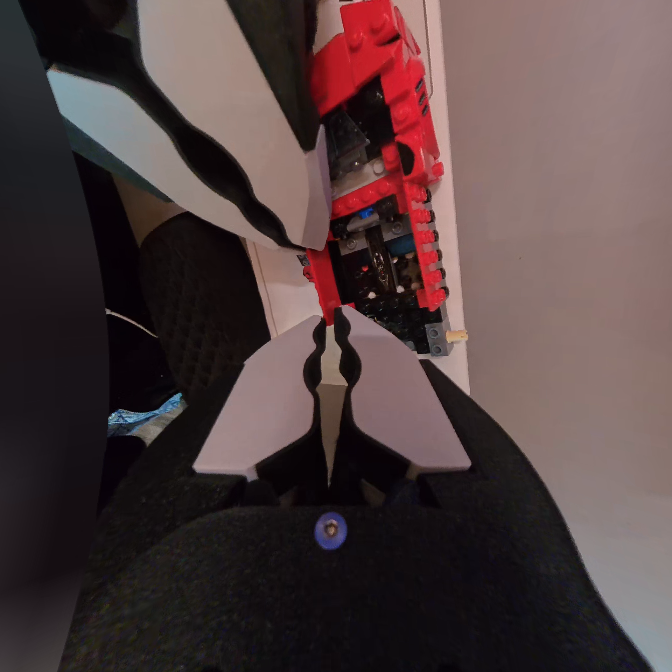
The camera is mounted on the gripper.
does point (x=284, y=149) sit further than 0.2 meters away from the lens Answer: no
So how far away from us is point (x=393, y=465) in this picture? A rough figure will do. Answer in a sentence. Answer: The distance between the camera and point (x=393, y=465) comes out to 0.07 meters.
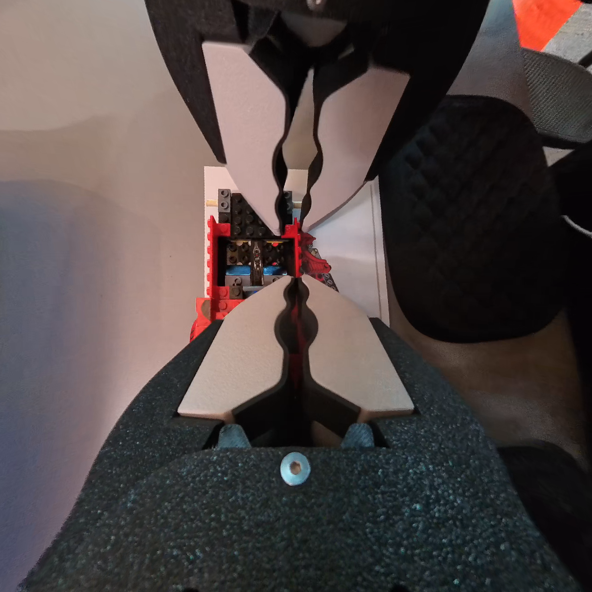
does point (x=227, y=186) sit further than 0.1 meters away from the lens Answer: yes
So how far away from us is point (x=364, y=354) in this picture? A rough figure will do. Answer in a sentence. Answer: The distance between the camera and point (x=364, y=354) comes out to 0.08 meters.
